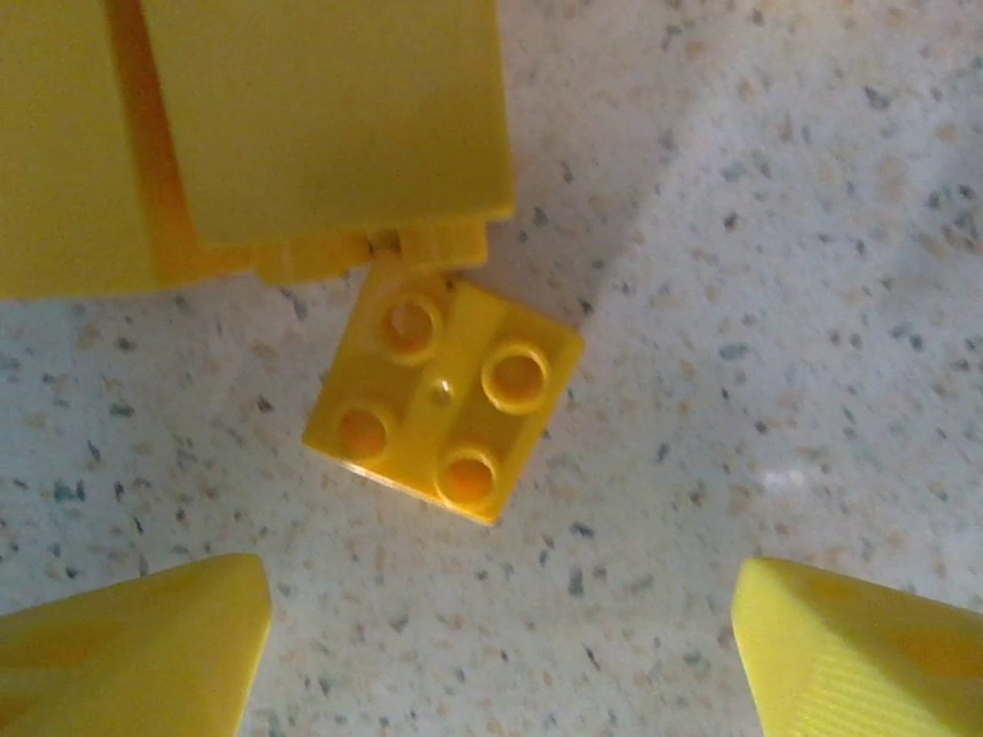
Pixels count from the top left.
**Up or down from the gripper's aim in the wrist cam: how far to the yellow brick (centimeters)? A rough figure will do.**
up by 3 cm

